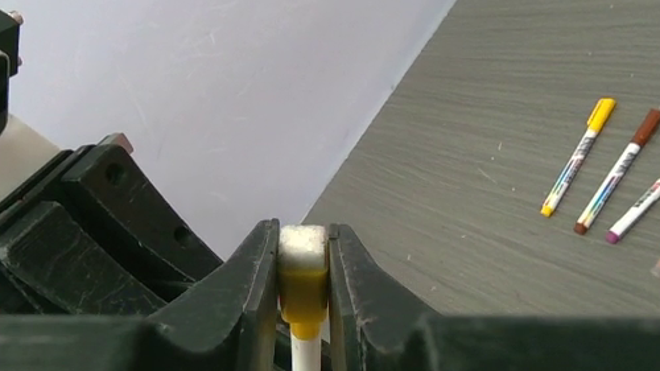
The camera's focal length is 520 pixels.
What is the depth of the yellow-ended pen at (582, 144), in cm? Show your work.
Actual size ≈ 13.8 cm
Endpoints: (543, 214), (610, 97)
Size in the image = √((610 − 543)² + (214 − 97)²) = 135 px
Depth = focal length × actual size / size in the image = 520 × 13.8 / 135 = 53.2 cm
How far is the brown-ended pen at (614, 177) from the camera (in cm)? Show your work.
Actual size ≈ 13.8 cm
Endpoints: (577, 233), (659, 110)
Size in the image = √((659 − 577)² + (233 − 110)²) = 148 px
Depth = focal length × actual size / size in the image = 520 × 13.8 / 148 = 48.5 cm
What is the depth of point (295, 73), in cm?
79.2
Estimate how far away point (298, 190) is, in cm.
84.0
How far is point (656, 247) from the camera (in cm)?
41.6
